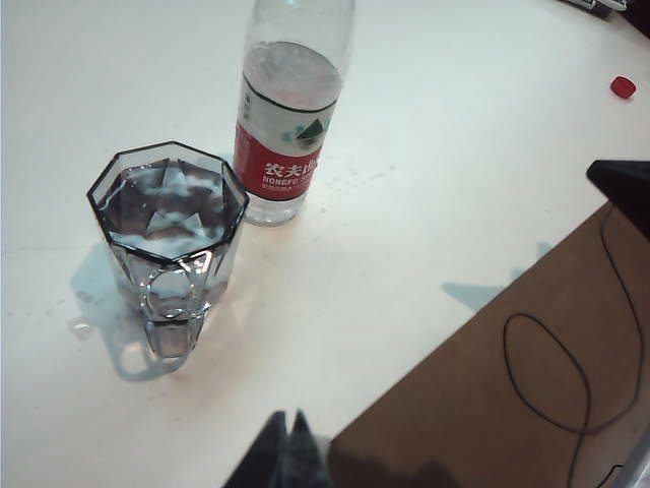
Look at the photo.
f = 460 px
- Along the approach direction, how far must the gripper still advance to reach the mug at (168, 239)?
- about 15.3 cm
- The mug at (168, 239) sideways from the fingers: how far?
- left by 8.1 cm
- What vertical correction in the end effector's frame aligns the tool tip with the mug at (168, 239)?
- down by 3.8 cm
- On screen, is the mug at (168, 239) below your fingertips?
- no
